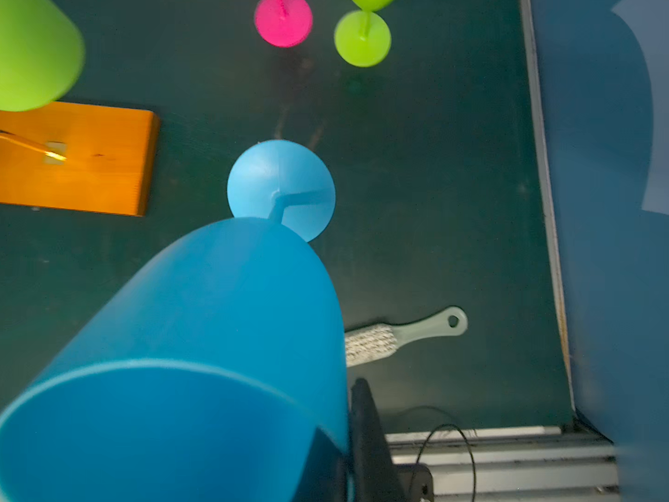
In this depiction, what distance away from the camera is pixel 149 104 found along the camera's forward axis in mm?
389

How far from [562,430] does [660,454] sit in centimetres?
8.4

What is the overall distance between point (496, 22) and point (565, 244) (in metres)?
0.30

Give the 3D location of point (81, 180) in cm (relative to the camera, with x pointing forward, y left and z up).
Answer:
(37.1, 30.1, 8.1)

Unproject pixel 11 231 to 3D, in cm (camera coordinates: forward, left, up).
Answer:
(38.4, 39.0, 2.4)

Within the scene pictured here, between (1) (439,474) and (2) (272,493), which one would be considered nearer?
(2) (272,493)

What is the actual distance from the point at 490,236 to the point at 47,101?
0.45 meters

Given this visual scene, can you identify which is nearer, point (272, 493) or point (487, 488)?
point (272, 493)

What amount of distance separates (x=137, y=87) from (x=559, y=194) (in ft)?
1.90

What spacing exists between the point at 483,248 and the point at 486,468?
9.24 inches

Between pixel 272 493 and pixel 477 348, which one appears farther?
pixel 477 348

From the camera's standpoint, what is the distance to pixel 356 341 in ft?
1.22

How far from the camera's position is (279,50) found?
15.50 inches

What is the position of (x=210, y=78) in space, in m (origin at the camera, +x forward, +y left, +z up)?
(0.391, 0.162, 0.213)

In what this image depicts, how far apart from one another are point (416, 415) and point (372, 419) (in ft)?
1.13

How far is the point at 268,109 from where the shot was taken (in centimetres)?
39.1

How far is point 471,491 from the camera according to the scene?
0.38 metres

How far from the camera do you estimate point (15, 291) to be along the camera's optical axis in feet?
1.26

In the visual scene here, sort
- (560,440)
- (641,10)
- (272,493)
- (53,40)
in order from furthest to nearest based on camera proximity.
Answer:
(560,440) > (641,10) > (53,40) > (272,493)

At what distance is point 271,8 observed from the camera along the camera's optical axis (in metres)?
0.39

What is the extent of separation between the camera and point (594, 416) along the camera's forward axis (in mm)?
402

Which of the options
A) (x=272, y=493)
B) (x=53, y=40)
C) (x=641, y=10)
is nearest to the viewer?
(x=272, y=493)

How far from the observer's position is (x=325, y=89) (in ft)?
1.29
